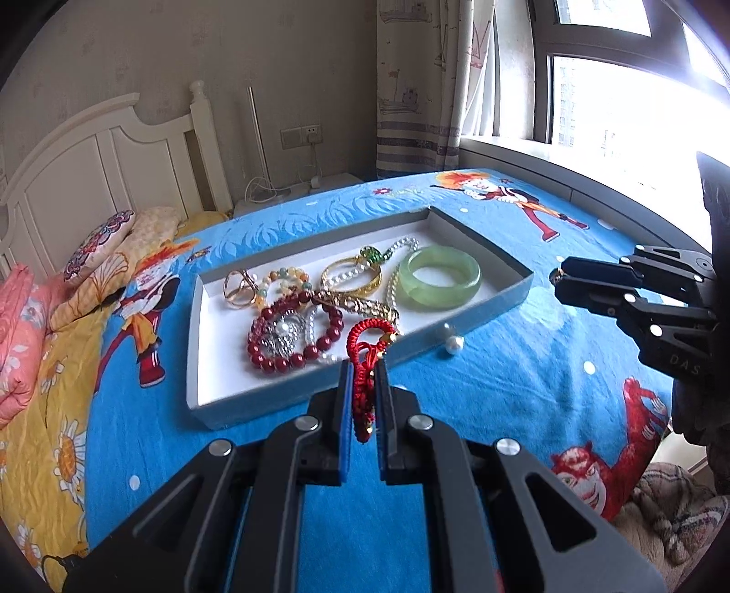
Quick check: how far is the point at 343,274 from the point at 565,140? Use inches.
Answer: approx 41.8 inches
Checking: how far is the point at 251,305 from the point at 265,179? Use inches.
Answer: About 36.5 inches, straight-line.
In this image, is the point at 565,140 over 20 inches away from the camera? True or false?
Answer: true
